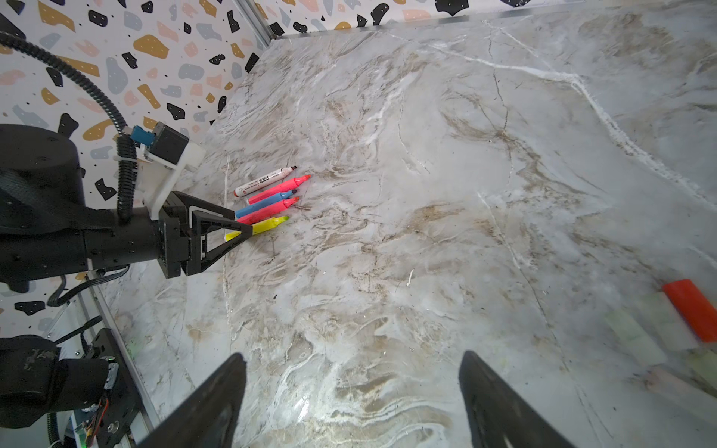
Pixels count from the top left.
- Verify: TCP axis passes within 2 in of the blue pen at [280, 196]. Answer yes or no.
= No
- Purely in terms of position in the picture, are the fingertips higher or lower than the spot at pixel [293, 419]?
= Higher
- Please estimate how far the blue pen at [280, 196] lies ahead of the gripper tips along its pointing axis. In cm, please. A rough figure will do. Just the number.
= 31
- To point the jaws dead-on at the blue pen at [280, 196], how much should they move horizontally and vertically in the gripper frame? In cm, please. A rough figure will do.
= left 11, down 6
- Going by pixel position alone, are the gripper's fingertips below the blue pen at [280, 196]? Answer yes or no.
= Yes
